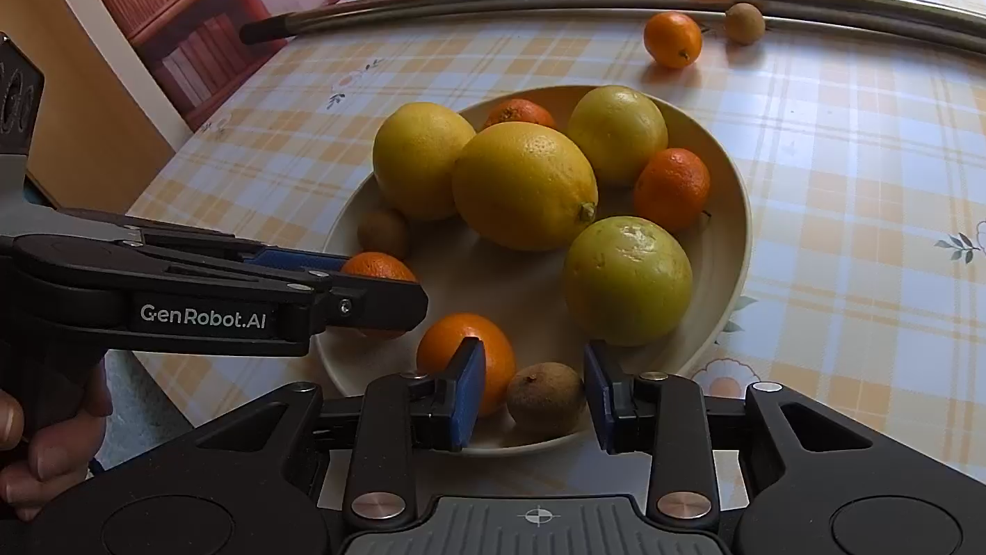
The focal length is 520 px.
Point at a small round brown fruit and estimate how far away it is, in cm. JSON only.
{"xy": [384, 230], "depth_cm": 24.2}
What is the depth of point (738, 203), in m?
0.195
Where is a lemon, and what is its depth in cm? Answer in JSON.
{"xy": [523, 186], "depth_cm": 20.0}
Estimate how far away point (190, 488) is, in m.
0.050
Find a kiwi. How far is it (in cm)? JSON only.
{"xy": [546, 393], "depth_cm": 13.8}
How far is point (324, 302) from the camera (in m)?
0.151
